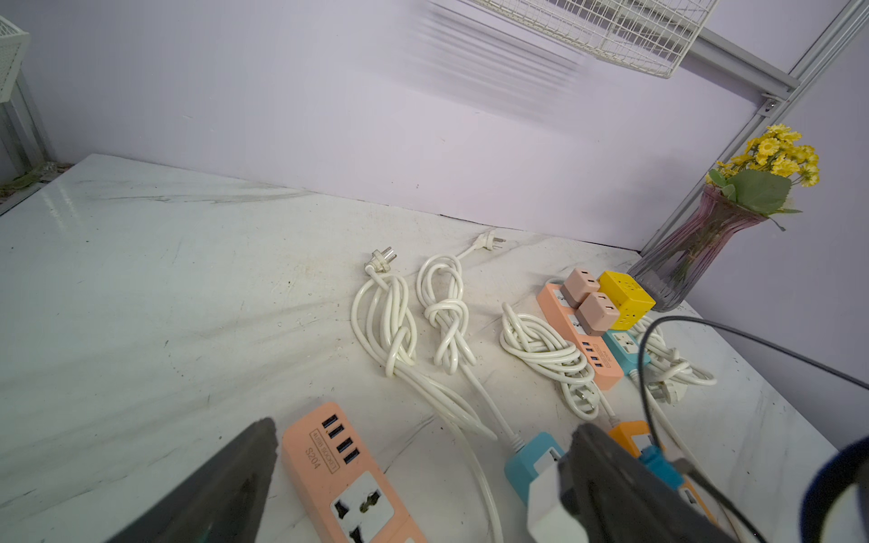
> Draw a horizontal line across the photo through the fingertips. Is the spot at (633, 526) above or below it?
below
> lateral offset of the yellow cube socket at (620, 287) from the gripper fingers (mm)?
right: 277 mm
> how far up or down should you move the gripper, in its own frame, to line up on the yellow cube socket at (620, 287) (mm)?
down: 134 mm
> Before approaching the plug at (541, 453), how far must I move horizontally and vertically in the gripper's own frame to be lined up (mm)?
right: 108 mm, down: 191 mm
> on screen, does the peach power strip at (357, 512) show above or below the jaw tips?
below
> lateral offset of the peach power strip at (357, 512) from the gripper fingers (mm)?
left: 49 mm
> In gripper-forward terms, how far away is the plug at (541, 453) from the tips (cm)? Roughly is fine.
12 cm
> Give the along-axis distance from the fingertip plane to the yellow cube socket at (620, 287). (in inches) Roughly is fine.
12 in
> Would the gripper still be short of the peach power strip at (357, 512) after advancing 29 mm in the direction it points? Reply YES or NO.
YES
